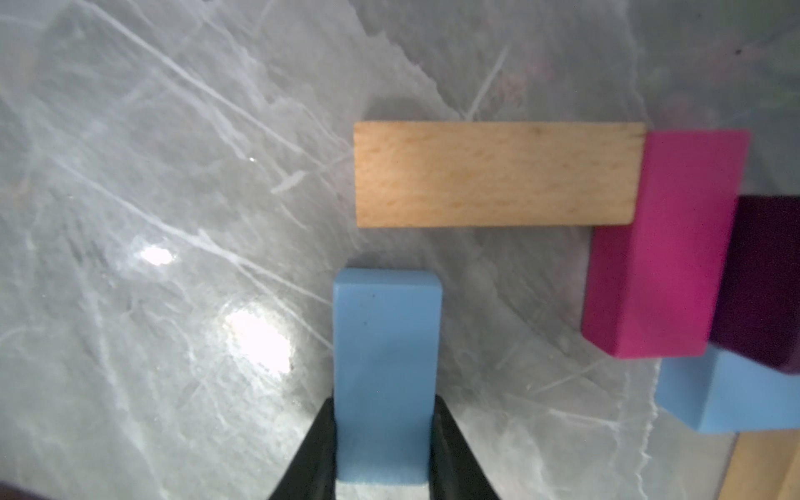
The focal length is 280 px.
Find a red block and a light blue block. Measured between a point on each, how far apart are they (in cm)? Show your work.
Red block: at (656, 261), depth ≈ 7.8 cm
Light blue block: at (373, 413), depth ≈ 7.5 cm
Offset across the image ≈ 8.8 cm
Depth offset = 7.8 − 7.5 = 0.3 cm
Distance = √(offset across the image² + depth offset²) = √(8.8² + 0.3²) = 8.8 cm
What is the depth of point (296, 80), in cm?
7.7
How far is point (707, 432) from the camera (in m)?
0.09
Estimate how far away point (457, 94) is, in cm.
8.0
